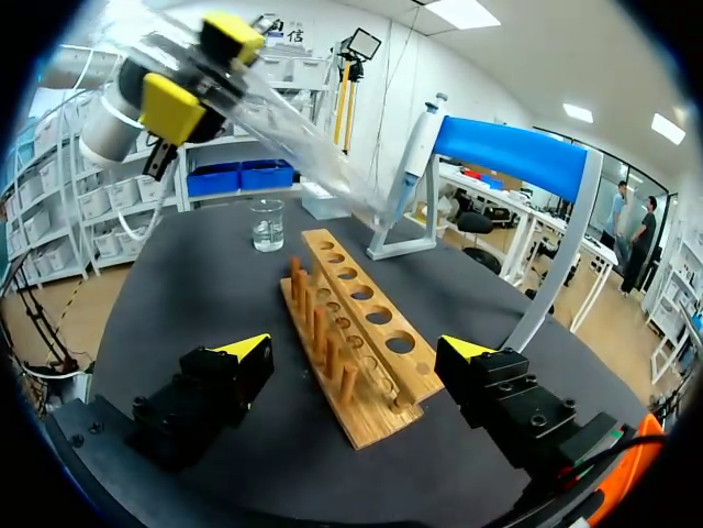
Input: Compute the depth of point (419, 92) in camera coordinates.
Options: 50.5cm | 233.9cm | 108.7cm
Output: 233.9cm
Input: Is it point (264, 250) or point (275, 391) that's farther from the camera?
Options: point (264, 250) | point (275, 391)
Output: point (264, 250)
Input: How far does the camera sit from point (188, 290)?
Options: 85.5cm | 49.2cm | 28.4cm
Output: 28.4cm
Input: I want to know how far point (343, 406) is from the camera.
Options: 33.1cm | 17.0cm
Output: 17.0cm
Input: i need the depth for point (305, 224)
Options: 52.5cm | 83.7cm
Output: 52.5cm
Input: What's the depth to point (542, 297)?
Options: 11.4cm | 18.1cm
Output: 18.1cm
